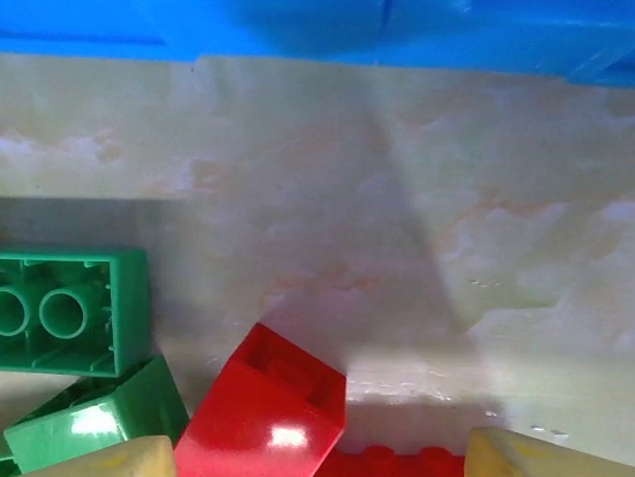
<question>To push the red lego seen at x=266, y=425 toward the green lego seen at x=28, y=311, which side of the red lego seen at x=266, y=425 does my hand go on, left or right, from the camera's view?
A) left
B) right</question>
<answer>B</answer>
<question>Picture a shutter sliding down over the image from the top. Which gets covered first: the green lego seen at x=28, y=311 or the red lego seen at x=266, y=425?
A) the green lego
B) the red lego</question>
<answer>A</answer>
<question>If pixel rows were numbered from the bottom of the photo upward, which of the green lego seen at x=28, y=311 or the red lego seen at x=266, y=425 would sit on a lower-numbered row?
A) the red lego
B) the green lego</question>
<answer>A</answer>
<question>Is the gripper's right side, from the camera's view, the side facing the green lego seen at x=28, y=311?
A) yes
B) no</question>
<answer>B</answer>
